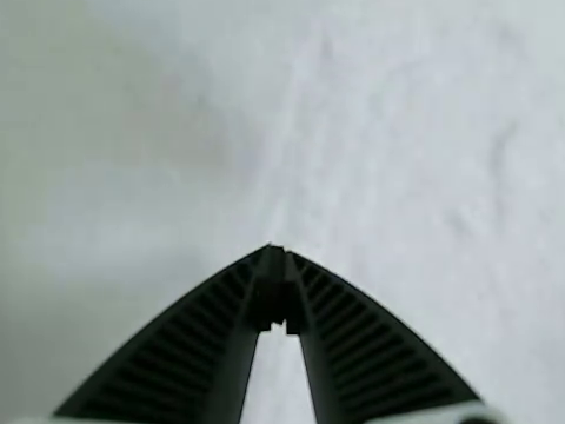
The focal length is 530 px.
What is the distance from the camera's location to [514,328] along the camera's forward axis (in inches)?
6.13

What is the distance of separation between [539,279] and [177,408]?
11.3 cm

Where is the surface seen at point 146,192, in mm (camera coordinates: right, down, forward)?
(-40, -6, 161)

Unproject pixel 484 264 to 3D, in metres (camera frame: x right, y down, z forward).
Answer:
(0.059, 0.015, 0.153)

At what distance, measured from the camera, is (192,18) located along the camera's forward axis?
148 mm

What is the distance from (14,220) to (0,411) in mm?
65

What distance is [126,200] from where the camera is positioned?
0.162m

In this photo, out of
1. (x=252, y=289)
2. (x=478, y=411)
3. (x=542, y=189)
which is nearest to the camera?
(x=478, y=411)

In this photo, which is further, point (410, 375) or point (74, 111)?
point (74, 111)

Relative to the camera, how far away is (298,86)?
0.148 m

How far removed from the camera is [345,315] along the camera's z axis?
0.106 m

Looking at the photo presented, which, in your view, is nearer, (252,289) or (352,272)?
(252,289)

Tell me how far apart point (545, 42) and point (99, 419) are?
0.135 m

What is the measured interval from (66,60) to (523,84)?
12.8 cm

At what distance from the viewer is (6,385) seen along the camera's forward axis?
0.591ft

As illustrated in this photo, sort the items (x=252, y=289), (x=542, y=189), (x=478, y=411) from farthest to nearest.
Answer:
1. (x=542, y=189)
2. (x=252, y=289)
3. (x=478, y=411)

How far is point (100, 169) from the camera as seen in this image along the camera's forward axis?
0.161 metres

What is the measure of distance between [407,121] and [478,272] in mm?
49

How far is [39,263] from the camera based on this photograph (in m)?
0.170

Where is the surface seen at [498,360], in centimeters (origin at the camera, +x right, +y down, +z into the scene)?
(6.4, 4.4, 15.8)

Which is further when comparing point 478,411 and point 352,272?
point 352,272

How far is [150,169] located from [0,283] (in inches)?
2.41

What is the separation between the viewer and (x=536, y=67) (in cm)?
13.9
